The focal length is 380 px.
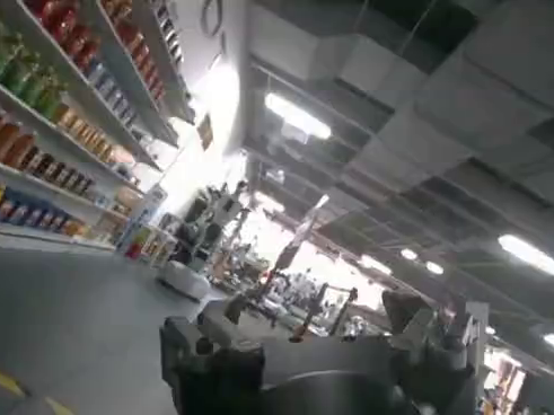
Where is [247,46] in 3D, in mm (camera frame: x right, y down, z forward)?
(-417, -2334, 5501)

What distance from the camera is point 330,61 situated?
16.484 feet

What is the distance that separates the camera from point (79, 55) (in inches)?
80.99

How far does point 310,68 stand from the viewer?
5.135 metres

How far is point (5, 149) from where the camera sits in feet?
6.306

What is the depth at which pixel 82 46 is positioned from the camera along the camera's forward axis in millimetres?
2057

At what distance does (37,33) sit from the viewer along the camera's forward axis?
1.687 m

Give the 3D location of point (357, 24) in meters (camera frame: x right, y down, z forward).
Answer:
(0.962, -2.184, 4.431)

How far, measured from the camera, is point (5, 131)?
6.155ft

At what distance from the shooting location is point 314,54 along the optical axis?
482.4cm

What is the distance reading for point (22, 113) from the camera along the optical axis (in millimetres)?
1940
